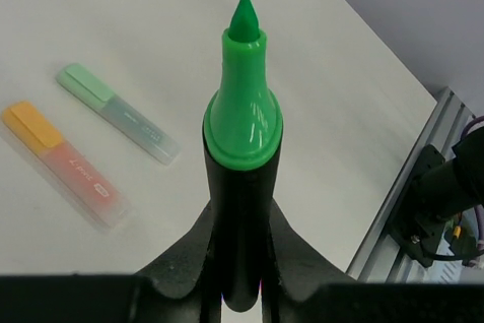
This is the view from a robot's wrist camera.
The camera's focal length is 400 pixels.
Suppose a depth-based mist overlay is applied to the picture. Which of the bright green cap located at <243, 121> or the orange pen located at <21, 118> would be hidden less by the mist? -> the bright green cap
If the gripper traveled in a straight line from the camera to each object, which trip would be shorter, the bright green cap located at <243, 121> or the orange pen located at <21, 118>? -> the bright green cap
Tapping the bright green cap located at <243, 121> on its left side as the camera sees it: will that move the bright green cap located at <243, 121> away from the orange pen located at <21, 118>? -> yes
